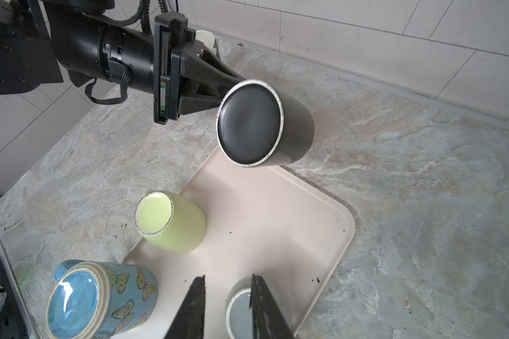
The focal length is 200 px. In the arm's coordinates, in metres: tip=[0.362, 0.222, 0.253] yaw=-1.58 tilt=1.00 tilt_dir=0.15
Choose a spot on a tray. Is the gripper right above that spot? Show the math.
Tray: pixel (277, 223)
Where the gripper would land: (261, 292)
Gap right in the image ≈ 0.033 m
Gap up in the image ≈ 0.092 m
Image right, in the arm's axes = (cos(yaw), sin(yaw)) = (cos(-1.58), sin(-1.58)) = (-0.009, -1.000)
Image up, in the arm's axes = (-sin(yaw), cos(yaw)) = (1.000, -0.009)
Move = gap right × image right + gap up × image up = 0.033 × (-0.009, -1.000) + 0.092 × (1.000, -0.009) = (0.092, -0.034) m
Target = tip + move = (0.362, 0.222) + (0.092, -0.034) = (0.454, 0.188) m
Distance to move = √(0.092² + (-0.034)²) = 0.098 m
Lined up (within 0.02 m)? 0.098 ≥ 0.02, so no
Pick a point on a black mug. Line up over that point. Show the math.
Black mug: pixel (261, 123)
Where the gripper would land: (261, 292)
Gap right in the image ≈ 0.025 m
Gap up in the image ≈ 0.131 m
Image right, in the arm's axes = (cos(yaw), sin(yaw)) = (cos(-1.58), sin(-1.58)) = (-0.009, -1.000)
Image up, in the arm's axes = (-sin(yaw), cos(yaw)) = (1.000, -0.009)
Move = gap right × image right + gap up × image up = 0.025 × (-0.009, -1.000) + 0.131 × (1.000, -0.009) = (0.131, -0.026) m
Target = tip + move = (0.362, 0.222) + (0.131, -0.026) = (0.493, 0.196) m
Distance to move = √(0.131² + (-0.026)²) = 0.134 m
Lined up before the move (within 0.02 m)? 0.134 ≥ 0.02, so no
